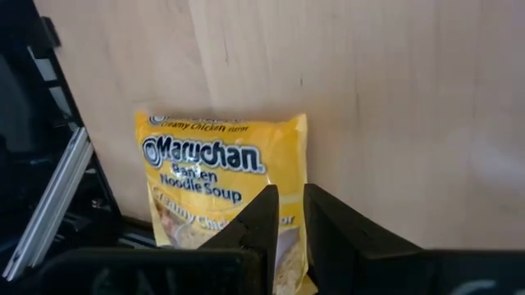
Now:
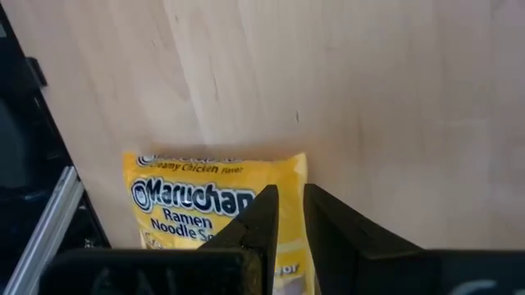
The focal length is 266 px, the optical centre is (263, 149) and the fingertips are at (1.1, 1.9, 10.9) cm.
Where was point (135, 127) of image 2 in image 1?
[146, 88]
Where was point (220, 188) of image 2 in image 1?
[226, 145]
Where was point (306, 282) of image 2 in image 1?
[299, 235]
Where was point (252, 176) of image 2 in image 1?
[256, 134]
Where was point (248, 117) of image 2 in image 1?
[256, 81]
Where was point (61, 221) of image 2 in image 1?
[71, 183]
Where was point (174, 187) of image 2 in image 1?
[183, 144]
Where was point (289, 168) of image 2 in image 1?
[291, 127]
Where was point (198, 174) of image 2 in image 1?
[206, 133]
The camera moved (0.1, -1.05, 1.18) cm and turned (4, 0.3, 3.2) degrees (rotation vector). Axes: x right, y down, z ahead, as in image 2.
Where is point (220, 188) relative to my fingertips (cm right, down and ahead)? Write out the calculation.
Match in image 1: (226, 145)
Lens distortion: small
Without the rotation = (226, 145) rotated by (-4, -0.3, -3.2) degrees = (225, 166)
Disparity in y = 166 − 188 = -22 px
Pixels from centre = 166 − 149 = 17 px
Depth = (focal length × move down − pixels from centre × move ahead) ÷ disparity = (266 × (-1.05) − 17 × 1.18) ÷ (-22) = (-279.3 − 20.06) ÷ (-22) = -299.36 ÷ (-22) = 13.6 cm
Right of the camera = (x − centre x) × depth ÷ focal length = (220 − 263) × 13.6 ÷ 266 = -2.2 cm
Down from the camera = (y − centre y) × depth ÷ focal length = (188 − 149) × 13.6 ÷ 266 = 2.0 cm
Offset = (right, down, depth) − fingertips = (-2.2, 2.0, 13.6) − (1.1, 1.9, 10.9) = (-3.3, 0.1, 2.7) cm
Would closing now pinch that exact spot? no
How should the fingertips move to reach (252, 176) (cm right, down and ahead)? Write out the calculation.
Match in image 1: (256, 134)
Lens distortion: small
Without the rotation = (256, 134) rotated by (-4, -0.3, -3.2) degrees = (254, 153)
Disparity in y = 153 − 176 = -23 px
Pixels from centre = 153 − 149 = 4 px
Depth = (focal length × move down − pixels from centre × move ahead) ÷ disparity = (266 × (-1.05) − 4 × 1.18) ÷ (-23) = (-279.3 − 4.72) ÷ (-23) = -284.02 ÷ (-23) = 12.3 cm
Right of the camera = (x − centre x) × depth ÷ focal length = (252 − 263) × 12.3 ÷ 266 = -0.5 cm
Down from the camera = (y − centre y) × depth ÷ focal length = (176 − 149) × 12.3 ÷ 266 = 1.2 cm
Offset = (right, down, depth) − fingertips = (-0.5, 1.2, 12.3) − (1.1, 1.9, 10.9) = (-1.6, -0.7, 1.4) cm
Would closing now pinch that exact spot? no
